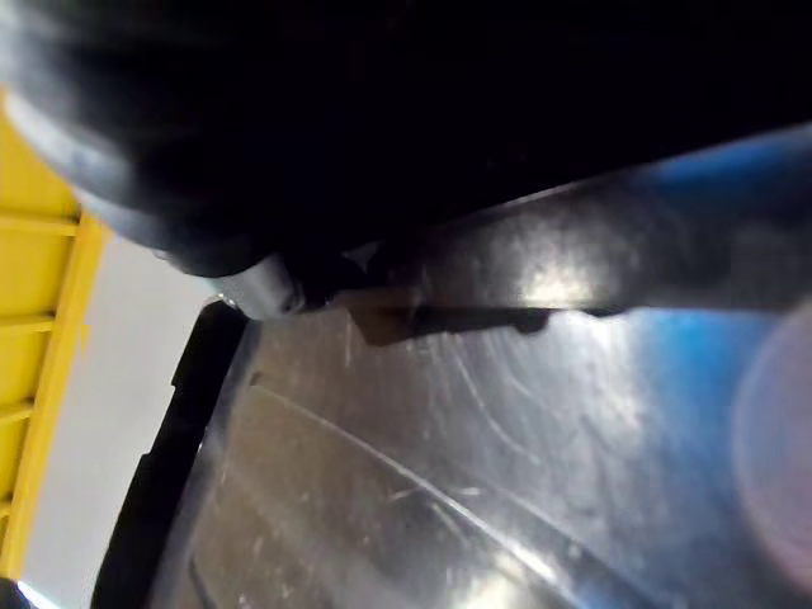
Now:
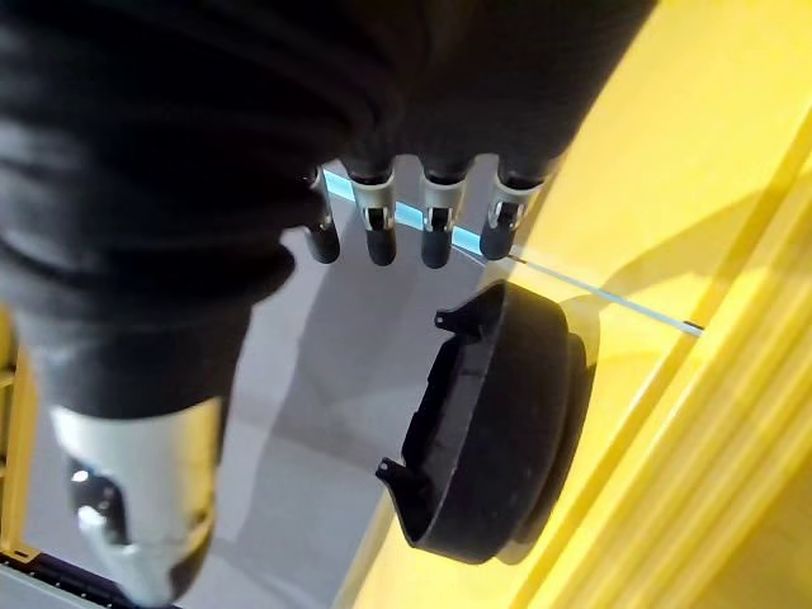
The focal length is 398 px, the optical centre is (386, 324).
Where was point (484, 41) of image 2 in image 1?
moved
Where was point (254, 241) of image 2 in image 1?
on the gripper
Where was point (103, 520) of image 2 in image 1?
moved
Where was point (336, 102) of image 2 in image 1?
on the gripper
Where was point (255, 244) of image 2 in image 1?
on the gripper
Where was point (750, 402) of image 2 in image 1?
out of view
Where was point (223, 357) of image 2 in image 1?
on the gripper
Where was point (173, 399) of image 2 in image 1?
on the gripper
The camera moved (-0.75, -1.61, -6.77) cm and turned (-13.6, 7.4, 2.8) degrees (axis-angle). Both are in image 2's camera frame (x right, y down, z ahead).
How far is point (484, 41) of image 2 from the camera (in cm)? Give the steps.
Match in image 1: it moved, so can't triangulate
Depth ≈ 6.3 cm
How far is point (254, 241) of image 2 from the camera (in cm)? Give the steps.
Match in image 1: it moves with the camera, so can't triangulate
Depth ≈ 6.6 cm
